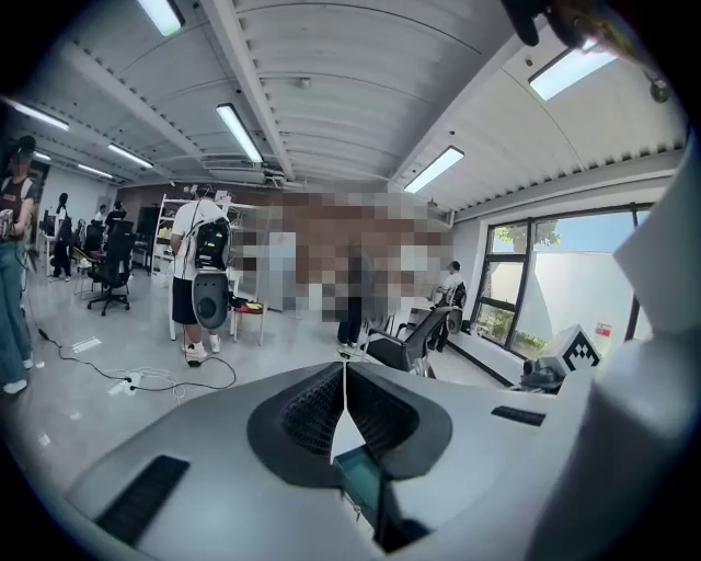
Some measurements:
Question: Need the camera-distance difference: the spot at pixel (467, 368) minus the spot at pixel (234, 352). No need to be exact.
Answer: about 2 feet

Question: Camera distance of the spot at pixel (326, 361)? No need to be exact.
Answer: about 6 feet

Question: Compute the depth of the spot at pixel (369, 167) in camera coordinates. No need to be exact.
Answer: about 8 feet

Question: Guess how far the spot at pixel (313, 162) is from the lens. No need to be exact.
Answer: about 9 feet

